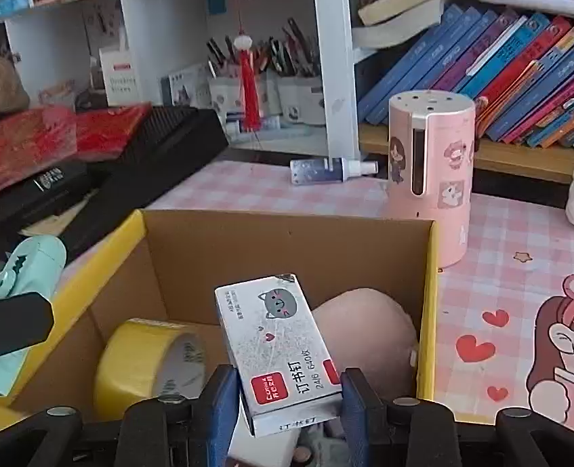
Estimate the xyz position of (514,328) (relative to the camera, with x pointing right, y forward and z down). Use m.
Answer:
(0.202, 0.412, 0.082)

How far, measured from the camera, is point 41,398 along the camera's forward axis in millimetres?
284

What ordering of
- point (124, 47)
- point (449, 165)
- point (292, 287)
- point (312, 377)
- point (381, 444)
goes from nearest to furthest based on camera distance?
point (381, 444) < point (312, 377) < point (292, 287) < point (449, 165) < point (124, 47)

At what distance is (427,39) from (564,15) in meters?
0.20

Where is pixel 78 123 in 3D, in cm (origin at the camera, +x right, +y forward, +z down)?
(-37.2, 84.1, -20.0)

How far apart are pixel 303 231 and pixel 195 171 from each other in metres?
0.44

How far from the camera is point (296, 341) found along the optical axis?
0.15 meters

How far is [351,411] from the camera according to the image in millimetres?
117

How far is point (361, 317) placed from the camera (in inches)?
13.34

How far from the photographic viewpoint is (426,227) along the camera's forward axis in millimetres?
349

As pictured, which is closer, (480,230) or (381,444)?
(381,444)

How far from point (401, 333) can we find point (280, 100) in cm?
65.5

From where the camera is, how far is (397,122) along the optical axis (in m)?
0.45

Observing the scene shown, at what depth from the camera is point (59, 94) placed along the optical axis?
1.12m

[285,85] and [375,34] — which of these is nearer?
[375,34]

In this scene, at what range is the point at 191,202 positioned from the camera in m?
0.68

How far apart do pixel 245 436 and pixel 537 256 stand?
0.39m

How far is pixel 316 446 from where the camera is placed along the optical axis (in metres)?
0.29

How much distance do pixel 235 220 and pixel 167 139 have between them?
0.42 metres

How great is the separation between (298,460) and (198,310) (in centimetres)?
19.9

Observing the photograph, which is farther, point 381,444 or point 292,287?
point 292,287

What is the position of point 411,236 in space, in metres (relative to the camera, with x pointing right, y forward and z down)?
(0.089, 0.355, 0.002)

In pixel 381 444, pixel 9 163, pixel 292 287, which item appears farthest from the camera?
pixel 9 163
